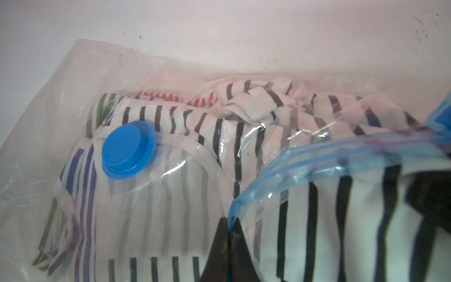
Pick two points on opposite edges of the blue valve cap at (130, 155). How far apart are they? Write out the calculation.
Physical size ≈ 4.3 cm
Opposite edges: (119, 127), (138, 172)
Size in the image = √((138 − 119)² + (172 − 127)²) = 49 px
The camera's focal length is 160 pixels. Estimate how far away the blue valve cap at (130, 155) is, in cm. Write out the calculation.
Distance = focal length × physical size ÷ size in the image = 160 × 4.3 ÷ 49 = 14.0 cm
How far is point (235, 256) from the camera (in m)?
0.066
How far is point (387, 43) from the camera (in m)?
0.250
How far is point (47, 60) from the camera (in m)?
0.247
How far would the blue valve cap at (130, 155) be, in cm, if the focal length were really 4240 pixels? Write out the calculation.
Distance = focal length × physical size ÷ size in the image = 4240 × 4.3 ÷ 49 = 372.1 cm
